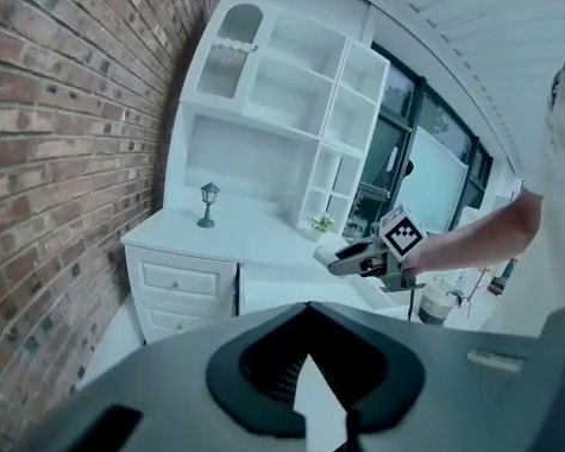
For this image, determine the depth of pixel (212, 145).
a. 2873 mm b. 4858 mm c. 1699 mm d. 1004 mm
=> d
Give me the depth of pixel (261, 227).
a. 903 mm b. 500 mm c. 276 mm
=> a
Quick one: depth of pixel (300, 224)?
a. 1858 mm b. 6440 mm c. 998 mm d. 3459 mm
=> c
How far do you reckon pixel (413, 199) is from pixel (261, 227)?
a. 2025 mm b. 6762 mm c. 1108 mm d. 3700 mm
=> a
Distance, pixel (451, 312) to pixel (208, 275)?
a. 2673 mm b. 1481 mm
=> a
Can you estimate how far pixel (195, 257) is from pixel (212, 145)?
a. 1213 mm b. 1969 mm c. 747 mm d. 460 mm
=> c
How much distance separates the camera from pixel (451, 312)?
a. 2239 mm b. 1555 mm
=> b
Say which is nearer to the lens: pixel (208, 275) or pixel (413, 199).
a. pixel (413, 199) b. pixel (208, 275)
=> b
